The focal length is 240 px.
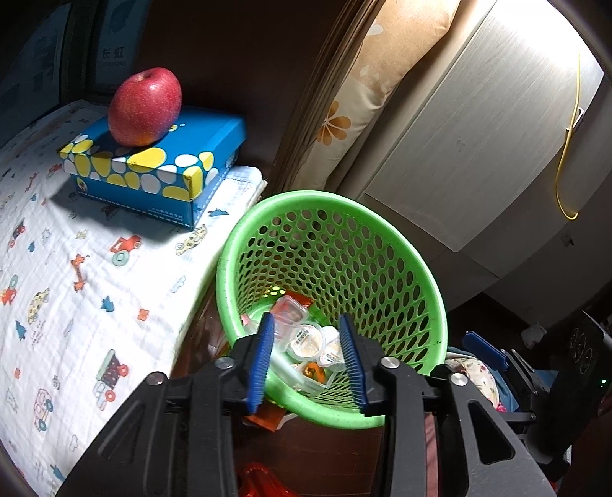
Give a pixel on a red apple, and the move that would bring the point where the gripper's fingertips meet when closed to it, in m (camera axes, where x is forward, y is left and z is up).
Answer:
(145, 108), offset (0.016, 0.148, 0.176)

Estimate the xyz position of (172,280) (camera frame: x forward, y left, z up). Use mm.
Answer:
(208, 132, -20)

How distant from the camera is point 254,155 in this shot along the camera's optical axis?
324mm

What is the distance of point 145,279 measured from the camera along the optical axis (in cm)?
19.8

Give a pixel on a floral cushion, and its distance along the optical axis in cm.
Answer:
(359,99), 46.7 cm

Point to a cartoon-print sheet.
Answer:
(76, 290)

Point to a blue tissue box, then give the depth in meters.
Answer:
(161, 171), 0.177 meters

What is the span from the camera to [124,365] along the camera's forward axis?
0.147m

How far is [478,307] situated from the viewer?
1415mm

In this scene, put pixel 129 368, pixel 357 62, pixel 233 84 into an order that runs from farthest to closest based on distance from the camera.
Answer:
pixel 357 62 > pixel 233 84 > pixel 129 368

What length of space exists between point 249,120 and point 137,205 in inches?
7.33

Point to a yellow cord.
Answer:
(568, 139)

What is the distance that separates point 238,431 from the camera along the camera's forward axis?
578mm

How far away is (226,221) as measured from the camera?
0.263m

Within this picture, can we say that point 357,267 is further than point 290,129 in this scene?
Yes

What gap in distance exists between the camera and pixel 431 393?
6.6cm

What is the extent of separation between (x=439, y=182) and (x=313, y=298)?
41.5 centimetres

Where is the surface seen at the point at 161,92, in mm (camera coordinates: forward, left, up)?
(152, 138, 162)

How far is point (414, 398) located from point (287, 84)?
322mm

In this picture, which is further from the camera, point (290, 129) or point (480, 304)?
point (480, 304)

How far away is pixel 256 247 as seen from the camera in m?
0.265

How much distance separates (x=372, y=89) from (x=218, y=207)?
0.462 metres

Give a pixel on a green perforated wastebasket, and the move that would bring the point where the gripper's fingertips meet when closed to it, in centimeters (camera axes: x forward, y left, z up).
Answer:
(406, 275), offset (18.1, -14.2, 1.3)
